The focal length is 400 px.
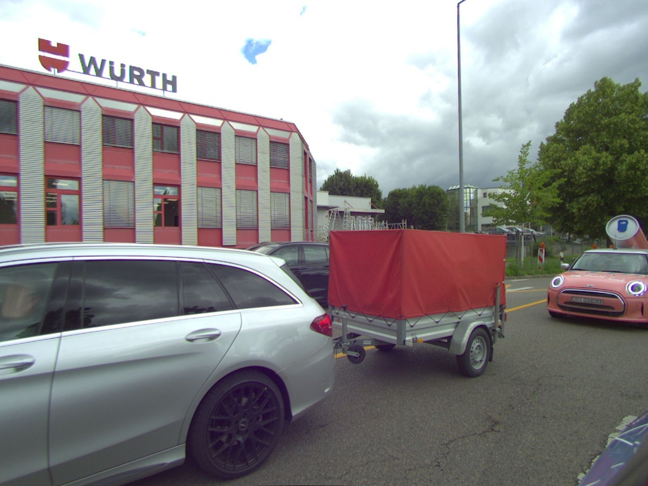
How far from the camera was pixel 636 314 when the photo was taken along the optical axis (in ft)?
23.9

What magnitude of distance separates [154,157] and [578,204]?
23.6 m

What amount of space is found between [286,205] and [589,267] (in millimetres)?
16184

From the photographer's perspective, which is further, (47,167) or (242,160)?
(242,160)

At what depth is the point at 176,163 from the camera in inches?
758

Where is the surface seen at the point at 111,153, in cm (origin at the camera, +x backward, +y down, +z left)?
(-1747, -386, 948)

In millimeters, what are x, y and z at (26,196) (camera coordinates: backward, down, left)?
(-15388, -1786, 11816)

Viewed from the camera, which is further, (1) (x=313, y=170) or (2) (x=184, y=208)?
(1) (x=313, y=170)

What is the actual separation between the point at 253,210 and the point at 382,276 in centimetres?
1810

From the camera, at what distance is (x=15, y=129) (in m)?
15.2

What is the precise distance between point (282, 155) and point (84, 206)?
10.7m

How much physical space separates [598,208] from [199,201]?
2250 cm

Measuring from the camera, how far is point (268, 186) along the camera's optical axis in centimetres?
2228

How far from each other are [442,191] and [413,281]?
7524 centimetres

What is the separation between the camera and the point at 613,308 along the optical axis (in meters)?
7.49

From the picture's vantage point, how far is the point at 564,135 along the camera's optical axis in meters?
27.3

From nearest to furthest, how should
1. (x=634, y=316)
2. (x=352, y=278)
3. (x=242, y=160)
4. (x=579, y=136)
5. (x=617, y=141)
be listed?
(x=352, y=278) < (x=634, y=316) < (x=242, y=160) < (x=617, y=141) < (x=579, y=136)

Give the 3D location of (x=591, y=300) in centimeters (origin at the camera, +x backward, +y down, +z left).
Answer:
(-766, 102, -492)

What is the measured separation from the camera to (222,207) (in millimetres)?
20599

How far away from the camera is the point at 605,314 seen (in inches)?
296

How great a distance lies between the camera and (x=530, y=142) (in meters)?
20.1

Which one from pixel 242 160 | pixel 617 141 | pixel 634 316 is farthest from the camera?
pixel 617 141

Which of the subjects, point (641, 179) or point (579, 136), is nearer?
point (641, 179)
